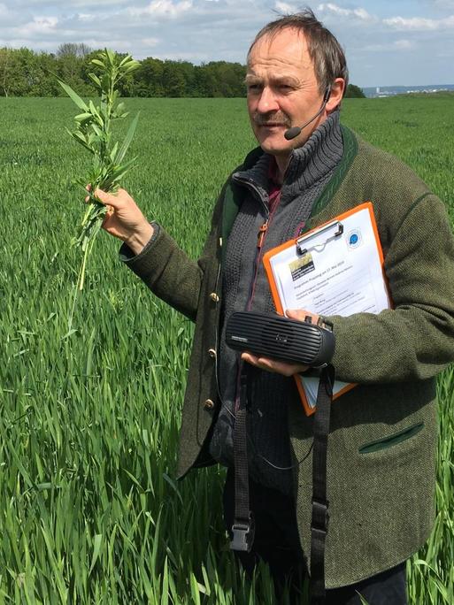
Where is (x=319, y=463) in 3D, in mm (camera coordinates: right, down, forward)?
(174, 302, 1379)

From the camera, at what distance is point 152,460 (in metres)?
2.23

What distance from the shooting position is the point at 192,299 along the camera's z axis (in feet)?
6.03

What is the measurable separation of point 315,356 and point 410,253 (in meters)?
0.28

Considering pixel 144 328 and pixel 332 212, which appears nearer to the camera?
pixel 332 212

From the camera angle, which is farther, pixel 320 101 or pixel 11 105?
pixel 11 105

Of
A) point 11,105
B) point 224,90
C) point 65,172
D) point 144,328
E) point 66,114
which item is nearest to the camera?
point 144,328

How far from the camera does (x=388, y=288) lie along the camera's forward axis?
4.66ft

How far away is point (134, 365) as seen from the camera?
305 centimetres

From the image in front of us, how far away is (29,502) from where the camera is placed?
77.2 inches

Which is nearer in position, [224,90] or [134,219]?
[134,219]

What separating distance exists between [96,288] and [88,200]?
247 centimetres

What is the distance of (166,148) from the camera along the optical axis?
1617 centimetres

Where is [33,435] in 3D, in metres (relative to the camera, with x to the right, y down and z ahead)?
(-0.60, 0.41, 2.27)

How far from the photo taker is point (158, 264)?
1779mm

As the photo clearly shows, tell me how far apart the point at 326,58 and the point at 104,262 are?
3453mm

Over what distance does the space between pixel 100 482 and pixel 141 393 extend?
64cm

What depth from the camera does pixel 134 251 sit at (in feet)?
5.86

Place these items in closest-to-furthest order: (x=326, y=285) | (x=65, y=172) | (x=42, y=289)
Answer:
(x=326, y=285) < (x=42, y=289) < (x=65, y=172)

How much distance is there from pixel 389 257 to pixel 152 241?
2.03ft

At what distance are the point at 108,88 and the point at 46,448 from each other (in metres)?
1.26

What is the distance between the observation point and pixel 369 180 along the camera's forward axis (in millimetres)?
1412

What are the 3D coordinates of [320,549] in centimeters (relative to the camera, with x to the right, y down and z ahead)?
(18, 47, 141)
